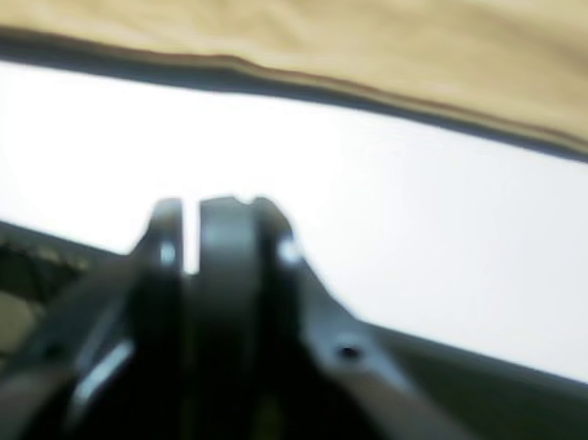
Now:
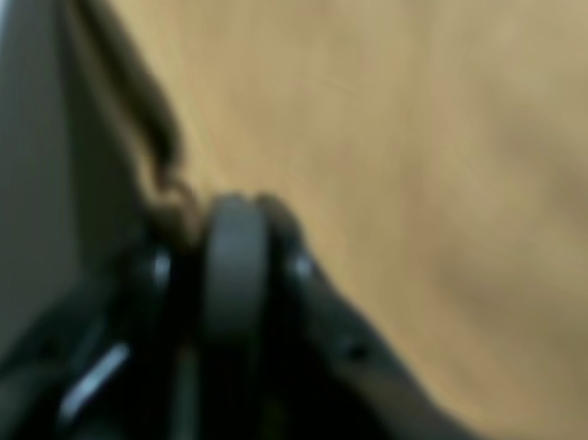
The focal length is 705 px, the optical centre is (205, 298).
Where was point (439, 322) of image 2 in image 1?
[276, 7]
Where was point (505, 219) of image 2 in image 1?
out of view
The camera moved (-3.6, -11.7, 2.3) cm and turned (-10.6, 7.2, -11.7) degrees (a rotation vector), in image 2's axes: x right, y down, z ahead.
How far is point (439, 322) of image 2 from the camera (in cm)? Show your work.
Same point in image 1: (276, 7)
Lens distortion: small
Without the rotation = (276, 7) rotated by (10.6, -7.2, 11.7) degrees = (267, -141)
Parallax in y = -141 - 322 = -463 px
Pixels from centre = -141 - 298 = -439 px
Depth = (focal length * move down - pixels from centre * move ahead) / parallax = (705 * (-11.7) - (-439) * 2.3) / (-463) = (-8248.5 - (-1009.7)) / (-463) = -7238.8 / (-463) = 15.6 cm
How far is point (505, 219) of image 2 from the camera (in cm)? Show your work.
Same point in image 1: out of view, so can't triangulate
Depth: about 16.9 cm
